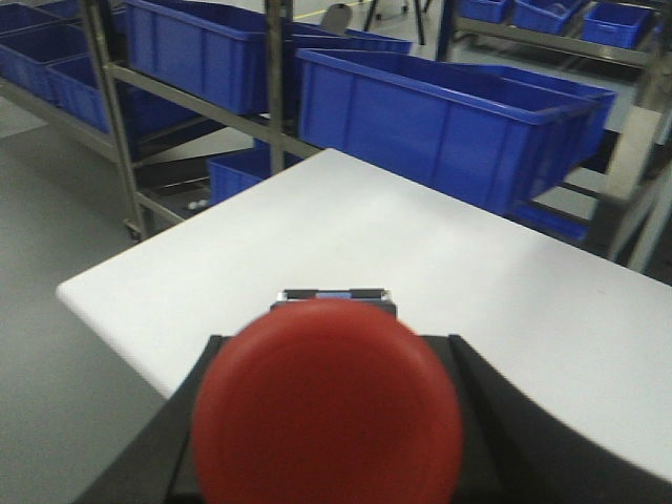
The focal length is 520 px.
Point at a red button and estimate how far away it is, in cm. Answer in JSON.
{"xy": [328, 403], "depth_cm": 7.5}
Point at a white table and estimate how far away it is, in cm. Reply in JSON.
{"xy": [441, 264], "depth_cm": 64.7}
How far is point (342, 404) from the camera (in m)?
0.075
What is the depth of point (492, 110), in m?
0.764
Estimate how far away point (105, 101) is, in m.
1.528
